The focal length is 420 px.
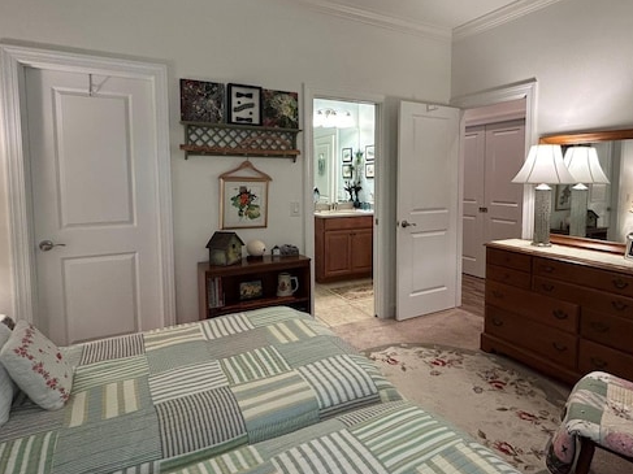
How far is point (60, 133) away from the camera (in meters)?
2.85

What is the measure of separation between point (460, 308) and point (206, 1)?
3.56 metres

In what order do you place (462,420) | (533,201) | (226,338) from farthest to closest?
1. (533,201)
2. (462,420)
3. (226,338)

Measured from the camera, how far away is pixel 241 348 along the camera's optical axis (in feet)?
5.93

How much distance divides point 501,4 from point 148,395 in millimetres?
3717

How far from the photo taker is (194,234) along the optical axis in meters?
3.25

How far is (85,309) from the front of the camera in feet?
9.83

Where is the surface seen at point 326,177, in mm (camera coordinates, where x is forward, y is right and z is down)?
(6587, 176, -933)

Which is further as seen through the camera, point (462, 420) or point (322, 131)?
point (322, 131)

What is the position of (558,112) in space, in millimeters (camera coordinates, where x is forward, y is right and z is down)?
(3139, 1865, -960)

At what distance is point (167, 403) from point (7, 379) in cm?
51

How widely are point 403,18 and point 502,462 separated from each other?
366 centimetres

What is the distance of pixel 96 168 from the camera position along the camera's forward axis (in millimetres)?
2956

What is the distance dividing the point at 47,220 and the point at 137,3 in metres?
1.57

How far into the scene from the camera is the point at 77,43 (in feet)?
9.16

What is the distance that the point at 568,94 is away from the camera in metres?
3.06

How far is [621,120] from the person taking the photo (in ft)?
9.03

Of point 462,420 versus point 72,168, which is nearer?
point 462,420

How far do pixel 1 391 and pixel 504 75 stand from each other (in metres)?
3.89

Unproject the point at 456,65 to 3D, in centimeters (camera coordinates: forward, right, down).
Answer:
(406, 138, -168)

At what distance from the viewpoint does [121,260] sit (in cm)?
307

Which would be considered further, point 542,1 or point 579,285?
point 542,1

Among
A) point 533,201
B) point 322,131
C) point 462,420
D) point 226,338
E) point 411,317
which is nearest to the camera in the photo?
point 226,338
